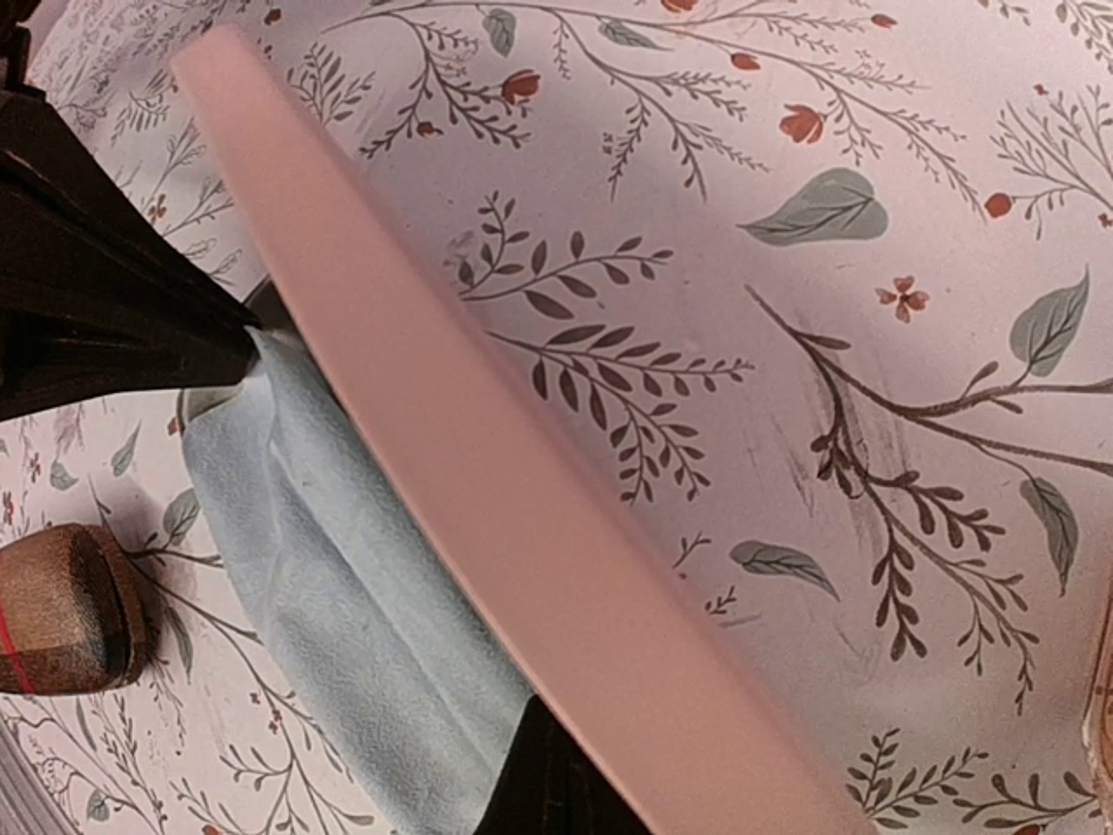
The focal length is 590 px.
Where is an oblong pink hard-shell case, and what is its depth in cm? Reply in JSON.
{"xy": [682, 729], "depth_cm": 3.9}
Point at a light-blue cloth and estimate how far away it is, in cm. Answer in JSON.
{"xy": [407, 682], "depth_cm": 11.9}
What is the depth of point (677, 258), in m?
0.130
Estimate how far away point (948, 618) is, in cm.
10.2
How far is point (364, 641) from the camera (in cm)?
12.2
